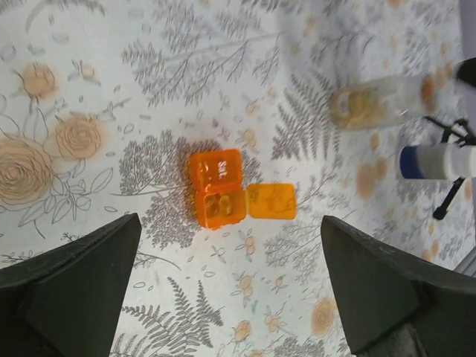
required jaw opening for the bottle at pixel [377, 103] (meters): 0.048
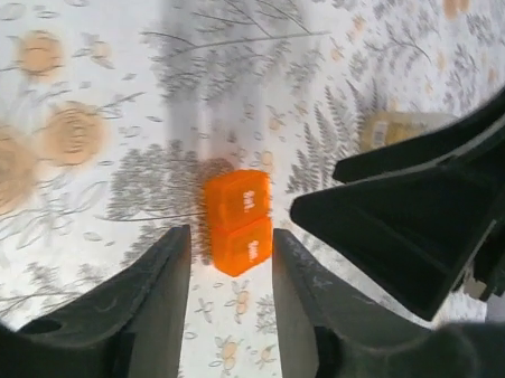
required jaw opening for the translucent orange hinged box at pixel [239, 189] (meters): 0.040
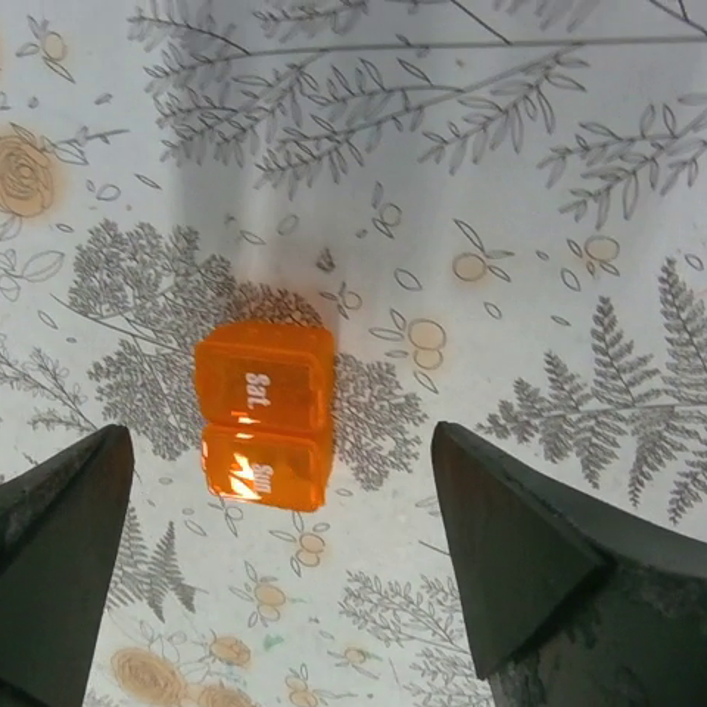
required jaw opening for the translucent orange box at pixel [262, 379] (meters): 0.040
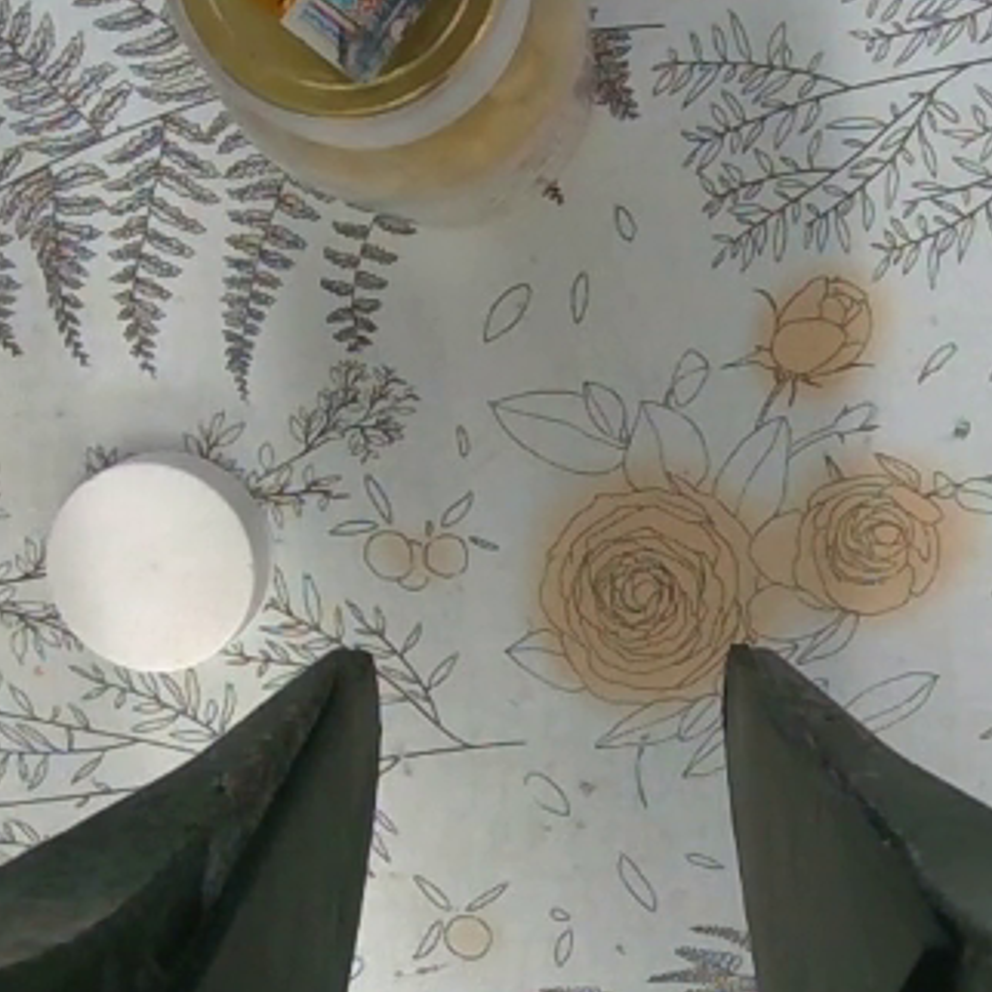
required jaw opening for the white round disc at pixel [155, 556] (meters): 0.040
